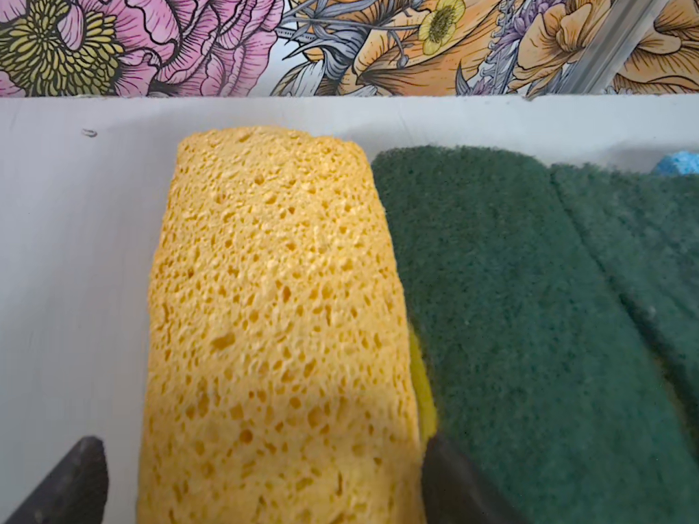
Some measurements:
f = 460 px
Question: Is the distance from the camera to pixel x=83, y=283 smaller than the distance from the camera to pixel x=264, y=353?
A. No B. Yes
Answer: A

Question: what depth is pixel x=181, y=181 at
A. 5.7 centimeters B. 20.2 centimeters C. 13.2 centimeters D. 8.7 centimeters
Answer: C

Question: Depth to pixel x=118, y=262, please.
A. 24.8 centimeters B. 14.9 centimeters
Answer: B

Question: How much farther from the camera is pixel x=76, y=13 than pixel x=387, y=433?
A. 15.2 centimeters B. 7.3 centimeters
Answer: A

